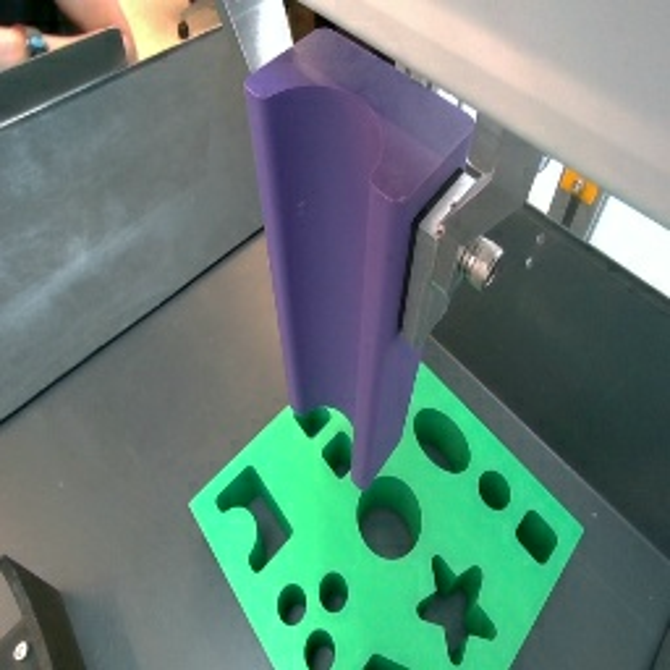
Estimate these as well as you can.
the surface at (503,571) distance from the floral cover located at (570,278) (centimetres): can't see any floral cover
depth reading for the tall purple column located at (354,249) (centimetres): 15
